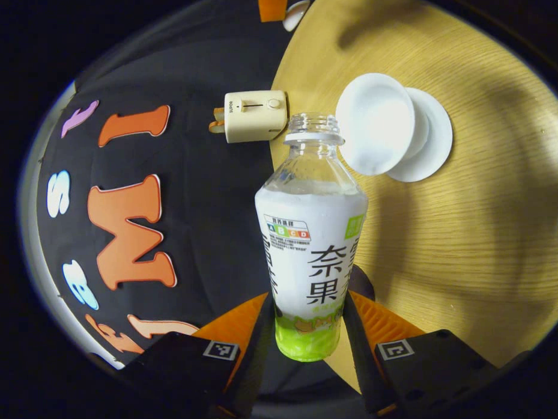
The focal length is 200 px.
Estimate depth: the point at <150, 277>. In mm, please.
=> 434 mm, roughly.
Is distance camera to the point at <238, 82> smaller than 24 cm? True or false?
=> false
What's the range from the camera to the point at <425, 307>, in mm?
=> Somewhere near 125 mm.
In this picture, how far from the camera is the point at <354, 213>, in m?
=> It's about 0.081 m away.
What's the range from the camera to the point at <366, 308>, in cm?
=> Its depth is about 10.0 cm.
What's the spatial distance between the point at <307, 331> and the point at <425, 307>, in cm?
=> I get 12.9 cm.
